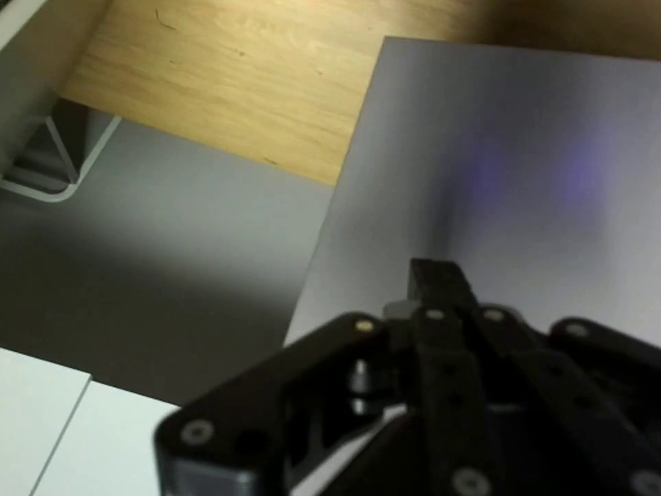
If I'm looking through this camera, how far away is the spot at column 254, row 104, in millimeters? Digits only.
850
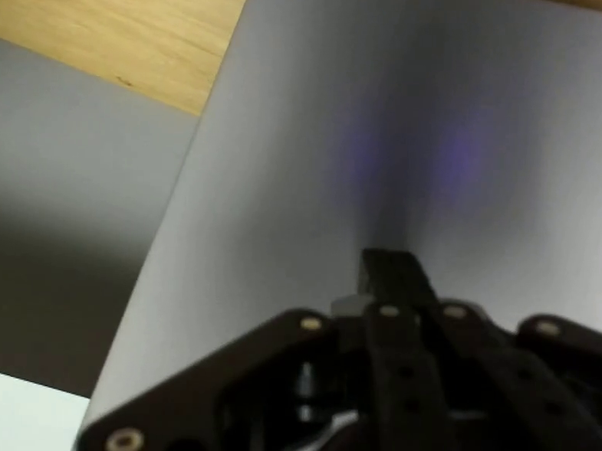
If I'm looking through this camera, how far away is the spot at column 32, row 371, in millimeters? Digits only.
879
